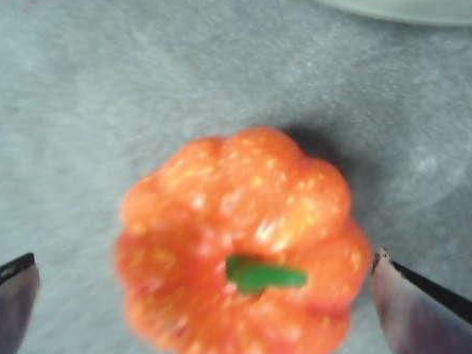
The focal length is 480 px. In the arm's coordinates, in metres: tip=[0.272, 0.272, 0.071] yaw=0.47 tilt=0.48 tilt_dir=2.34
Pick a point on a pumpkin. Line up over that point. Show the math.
Pumpkin: pixel (243, 253)
Where the gripper would land: (211, 263)
Gap right in the picture ≈ 0.010 m
Gap up in the picture ≈ 0.003 m
Picture right, in the arm's axes = (cos(yaw), sin(yaw)) = (cos(0.47), sin(0.47)) = (0.892, 0.453)
Picture up, in the arm's axes = (-sin(yaw), cos(yaw)) = (-0.453, 0.892)
Move = gap right · picture right + gap up · picture up = 0.010 · (0.892, 0.453) + 0.003 · (-0.453, 0.892) = (0.008, 0.007) m
Goal = tip + move = (0.272, 0.272) + (0.008, 0.007) = (0.280, 0.279) m
Distance to move = √(0.008² + 0.007²) = 0.011 m
Lined up already (within 0.02 m)? 0.011 < 0.02, so yes
